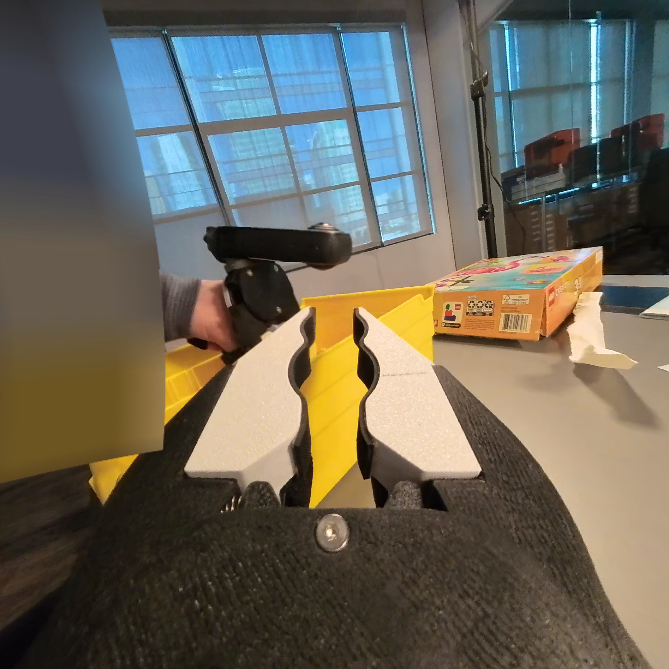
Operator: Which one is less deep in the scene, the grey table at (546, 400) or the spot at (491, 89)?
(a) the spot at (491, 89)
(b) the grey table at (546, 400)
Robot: (b) the grey table at (546, 400)
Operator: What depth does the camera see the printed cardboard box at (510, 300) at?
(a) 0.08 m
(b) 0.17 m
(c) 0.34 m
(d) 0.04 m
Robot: (c) 0.34 m
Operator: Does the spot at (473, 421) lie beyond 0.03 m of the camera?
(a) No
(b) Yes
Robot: (b) Yes
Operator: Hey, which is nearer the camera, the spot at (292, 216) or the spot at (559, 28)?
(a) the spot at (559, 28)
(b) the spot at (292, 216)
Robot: (b) the spot at (292, 216)
